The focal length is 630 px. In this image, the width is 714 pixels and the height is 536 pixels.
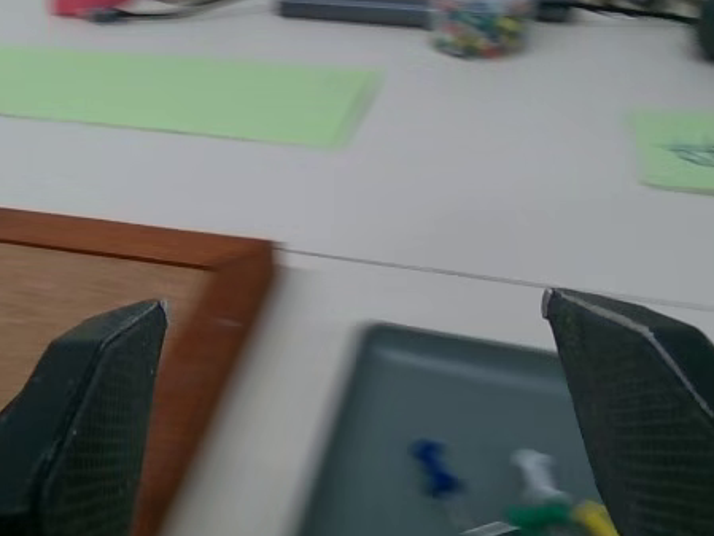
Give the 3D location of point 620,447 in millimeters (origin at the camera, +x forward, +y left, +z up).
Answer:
(83, -34, -23)

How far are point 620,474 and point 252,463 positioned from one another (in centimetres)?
10.6

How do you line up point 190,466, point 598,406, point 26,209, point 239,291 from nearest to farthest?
point 598,406, point 190,466, point 239,291, point 26,209

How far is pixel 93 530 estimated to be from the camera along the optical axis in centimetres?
6.6

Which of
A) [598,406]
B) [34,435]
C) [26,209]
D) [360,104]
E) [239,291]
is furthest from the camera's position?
[360,104]

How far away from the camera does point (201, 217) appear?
0.261 meters

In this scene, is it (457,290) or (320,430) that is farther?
(457,290)

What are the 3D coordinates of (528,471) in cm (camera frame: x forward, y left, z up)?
(16.6, -4.4, -5.3)

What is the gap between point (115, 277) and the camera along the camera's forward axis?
0.214m

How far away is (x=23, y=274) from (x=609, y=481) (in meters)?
0.203

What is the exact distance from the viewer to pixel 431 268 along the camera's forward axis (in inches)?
9.34

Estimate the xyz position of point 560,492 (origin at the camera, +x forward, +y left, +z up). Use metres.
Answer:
(0.162, -0.051, -0.056)

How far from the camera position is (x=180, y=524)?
149mm

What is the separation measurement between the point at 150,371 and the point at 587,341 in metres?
0.064

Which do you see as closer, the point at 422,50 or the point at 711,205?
the point at 711,205

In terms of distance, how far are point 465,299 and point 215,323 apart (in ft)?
0.286

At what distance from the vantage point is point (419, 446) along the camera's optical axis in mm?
171

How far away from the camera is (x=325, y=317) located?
0.212 metres

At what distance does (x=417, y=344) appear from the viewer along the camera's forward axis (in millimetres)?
198

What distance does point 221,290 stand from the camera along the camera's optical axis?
0.685 feet

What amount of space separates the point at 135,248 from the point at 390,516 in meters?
0.133

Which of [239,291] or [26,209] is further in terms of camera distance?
[26,209]

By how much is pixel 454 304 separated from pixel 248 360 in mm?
75
